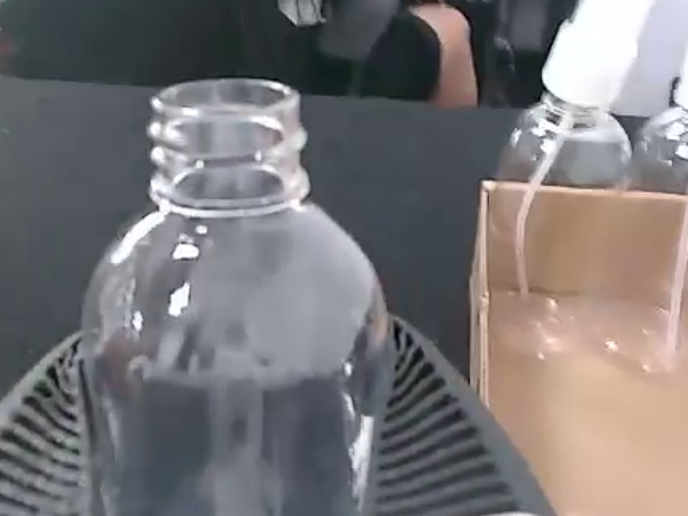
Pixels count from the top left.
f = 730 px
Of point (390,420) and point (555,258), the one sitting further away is point (555,258).
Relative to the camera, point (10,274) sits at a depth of 36.9 cm.
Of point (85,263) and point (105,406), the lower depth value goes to point (105,406).
